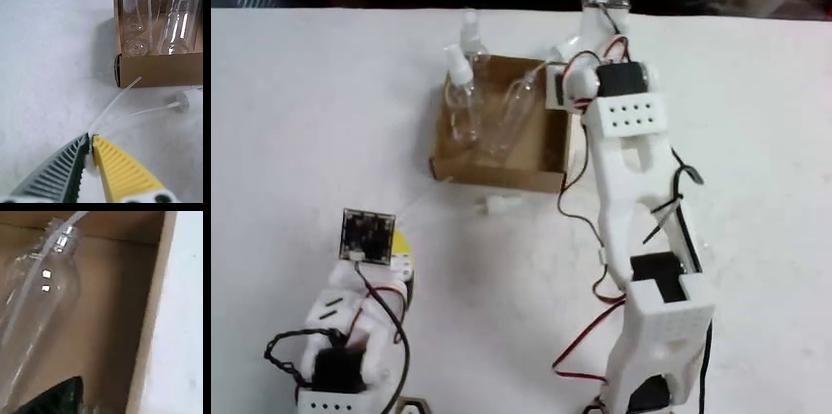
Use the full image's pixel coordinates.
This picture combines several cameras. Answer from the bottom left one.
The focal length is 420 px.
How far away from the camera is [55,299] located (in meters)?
0.242

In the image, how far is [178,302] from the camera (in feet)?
0.796

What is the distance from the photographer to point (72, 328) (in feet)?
0.819

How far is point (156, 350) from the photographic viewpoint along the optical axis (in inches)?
9.43

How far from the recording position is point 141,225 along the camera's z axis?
0.236 meters

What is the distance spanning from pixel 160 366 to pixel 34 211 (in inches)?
4.48

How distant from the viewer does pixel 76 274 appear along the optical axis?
0.250m

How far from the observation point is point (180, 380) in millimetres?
235

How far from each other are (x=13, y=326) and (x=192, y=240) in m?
0.115

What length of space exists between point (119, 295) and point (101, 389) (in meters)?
0.056

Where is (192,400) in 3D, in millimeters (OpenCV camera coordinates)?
(51, 49, 232)

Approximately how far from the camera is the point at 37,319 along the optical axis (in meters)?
0.242

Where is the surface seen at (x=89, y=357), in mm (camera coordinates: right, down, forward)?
(-7, 27, 245)

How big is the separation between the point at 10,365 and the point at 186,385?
0.101m
